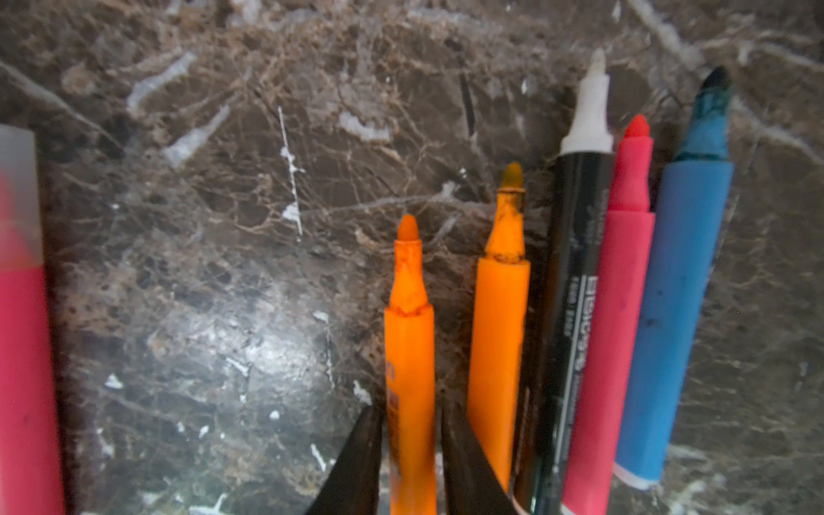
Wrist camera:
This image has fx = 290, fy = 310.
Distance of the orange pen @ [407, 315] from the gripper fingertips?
4.0cm
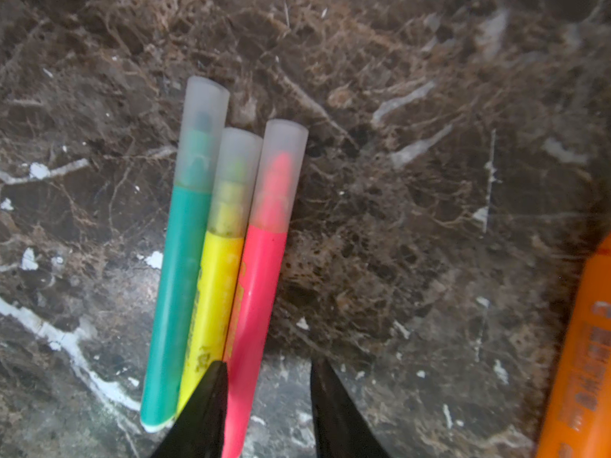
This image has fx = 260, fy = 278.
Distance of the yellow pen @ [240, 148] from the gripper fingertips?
7.7cm
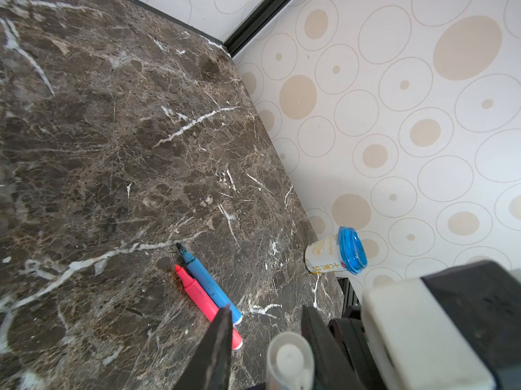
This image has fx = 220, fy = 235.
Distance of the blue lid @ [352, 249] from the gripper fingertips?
38.9cm
